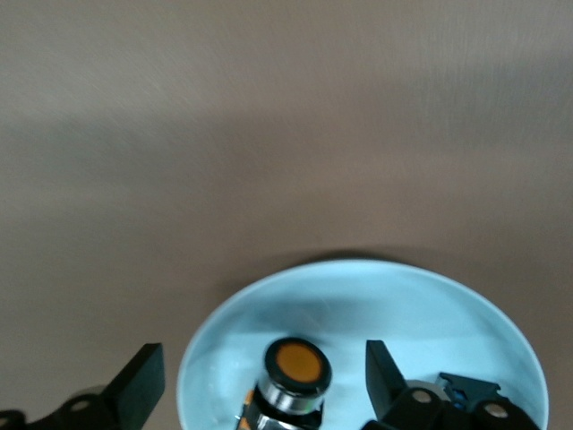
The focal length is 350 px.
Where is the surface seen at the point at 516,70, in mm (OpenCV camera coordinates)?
(90, -59, 136)

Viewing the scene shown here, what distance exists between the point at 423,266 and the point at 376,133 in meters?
0.068

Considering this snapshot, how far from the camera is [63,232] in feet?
0.603

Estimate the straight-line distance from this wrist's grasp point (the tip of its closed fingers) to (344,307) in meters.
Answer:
0.044

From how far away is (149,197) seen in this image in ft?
0.563

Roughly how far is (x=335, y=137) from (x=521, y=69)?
7.7 cm

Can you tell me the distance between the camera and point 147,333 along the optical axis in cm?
20.0

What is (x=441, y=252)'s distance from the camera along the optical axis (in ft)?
0.539

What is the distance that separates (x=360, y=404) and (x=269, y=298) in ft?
0.277

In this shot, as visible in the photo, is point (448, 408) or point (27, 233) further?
point (27, 233)

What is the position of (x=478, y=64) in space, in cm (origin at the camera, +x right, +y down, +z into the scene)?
(7.5, -6.1, 13.7)

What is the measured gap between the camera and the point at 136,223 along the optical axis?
0.581ft

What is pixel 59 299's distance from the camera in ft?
0.651

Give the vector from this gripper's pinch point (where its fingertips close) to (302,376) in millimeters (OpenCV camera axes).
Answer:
(17, 15, 4)

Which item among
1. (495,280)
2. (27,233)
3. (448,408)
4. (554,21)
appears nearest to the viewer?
(448,408)

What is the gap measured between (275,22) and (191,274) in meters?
0.126

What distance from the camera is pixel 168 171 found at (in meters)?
0.166

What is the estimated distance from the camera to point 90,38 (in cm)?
15.0

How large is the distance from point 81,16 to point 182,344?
0.170 metres

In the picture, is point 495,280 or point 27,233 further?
point 27,233

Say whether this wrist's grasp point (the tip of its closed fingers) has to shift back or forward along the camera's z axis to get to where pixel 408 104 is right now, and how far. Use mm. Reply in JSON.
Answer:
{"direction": "back", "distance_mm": 20}

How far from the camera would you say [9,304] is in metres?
0.204

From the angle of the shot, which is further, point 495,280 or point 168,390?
point 168,390

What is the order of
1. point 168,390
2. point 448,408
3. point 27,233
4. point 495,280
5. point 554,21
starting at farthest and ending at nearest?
point 168,390 → point 27,233 → point 495,280 → point 554,21 → point 448,408

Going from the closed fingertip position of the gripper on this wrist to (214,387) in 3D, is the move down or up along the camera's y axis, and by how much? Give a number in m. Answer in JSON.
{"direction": "down", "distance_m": 0.036}

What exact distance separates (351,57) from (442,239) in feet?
0.299

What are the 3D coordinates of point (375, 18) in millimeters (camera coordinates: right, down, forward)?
(34, -79, 136)
